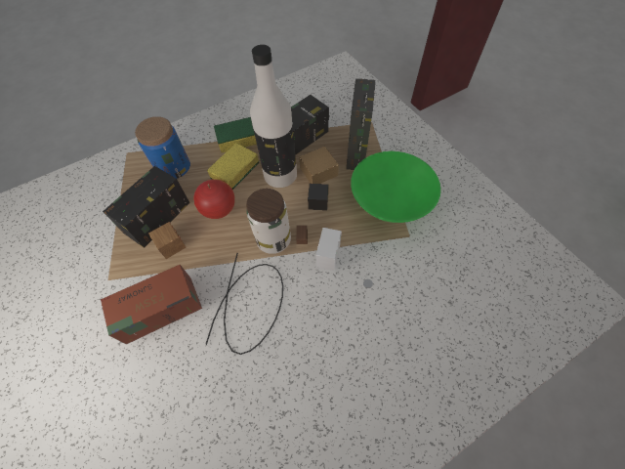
Input: i need the depth for the sponge at pixel <233, 165>
Output: about 79.6 cm
Input: Pixel <73, 234> farther than the bottle at pixel <272, 123> by?
Output: about 11.3 cm
Input: Can you tell how far the box at pixel <328, 248> is from the camera?
Output: about 66.3 cm
